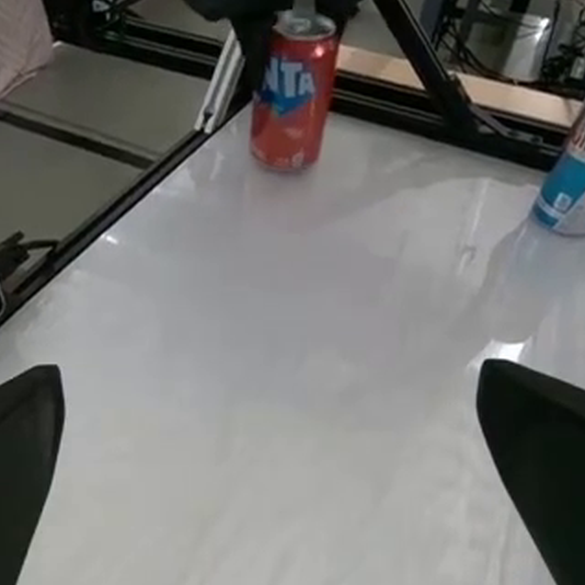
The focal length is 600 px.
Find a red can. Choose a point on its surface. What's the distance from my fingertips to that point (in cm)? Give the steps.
Where the fingertips would meet: at (274, 397), depth ≈ 10.9 cm
Red can: at (289, 107), depth ≈ 51.4 cm
Forward = object depth - fingertip depth = 51.4 - 10.9 = 40.5 cm
Right of the fingertips ≈ 5.2 cm
Down from the fingertips ≈ -18.1 cm
Distance = √(forward² + right² + down²) = √(40.5² + 5.2² + (-18.1)²) = 44.7 cm
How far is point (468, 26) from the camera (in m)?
2.848
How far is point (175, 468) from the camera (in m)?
0.324
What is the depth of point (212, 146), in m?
0.571
